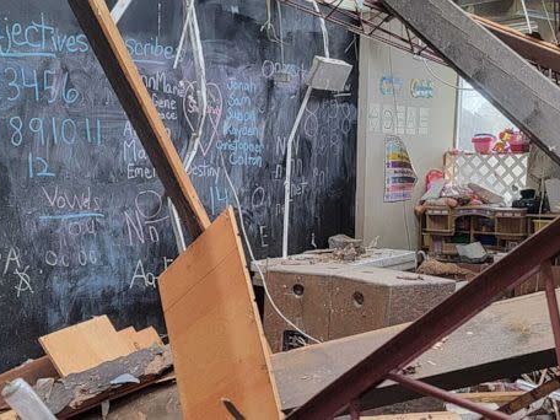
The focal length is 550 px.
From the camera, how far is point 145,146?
1.46 m

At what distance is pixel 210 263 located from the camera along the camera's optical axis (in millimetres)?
1283

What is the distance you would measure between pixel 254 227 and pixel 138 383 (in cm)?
223

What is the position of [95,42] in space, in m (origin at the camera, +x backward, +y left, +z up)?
(-1.39, 0.47, 0.43)

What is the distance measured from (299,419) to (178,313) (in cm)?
49

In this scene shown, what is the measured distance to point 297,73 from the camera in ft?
13.7

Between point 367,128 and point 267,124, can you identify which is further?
point 367,128

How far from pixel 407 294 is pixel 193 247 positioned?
3.48ft

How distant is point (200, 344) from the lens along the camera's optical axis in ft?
4.19

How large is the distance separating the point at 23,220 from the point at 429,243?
3.81 meters

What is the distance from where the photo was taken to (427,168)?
554cm

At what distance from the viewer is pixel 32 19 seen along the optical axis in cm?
268

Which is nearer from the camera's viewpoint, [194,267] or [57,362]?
[194,267]

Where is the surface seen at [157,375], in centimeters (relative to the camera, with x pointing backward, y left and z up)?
(-182, 41, -55)

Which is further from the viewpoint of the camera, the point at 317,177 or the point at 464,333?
the point at 317,177

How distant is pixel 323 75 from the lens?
13.7ft

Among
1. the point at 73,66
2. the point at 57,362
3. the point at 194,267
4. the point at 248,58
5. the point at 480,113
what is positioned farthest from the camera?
the point at 480,113

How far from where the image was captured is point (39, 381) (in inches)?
72.3

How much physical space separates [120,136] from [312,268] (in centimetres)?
134

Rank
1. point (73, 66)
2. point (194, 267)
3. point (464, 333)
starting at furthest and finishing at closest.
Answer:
point (73, 66)
point (464, 333)
point (194, 267)

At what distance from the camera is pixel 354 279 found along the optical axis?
2.28m

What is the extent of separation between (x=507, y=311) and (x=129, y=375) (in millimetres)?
1249

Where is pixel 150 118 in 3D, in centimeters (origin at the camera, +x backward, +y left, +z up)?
(-142, 34, 24)
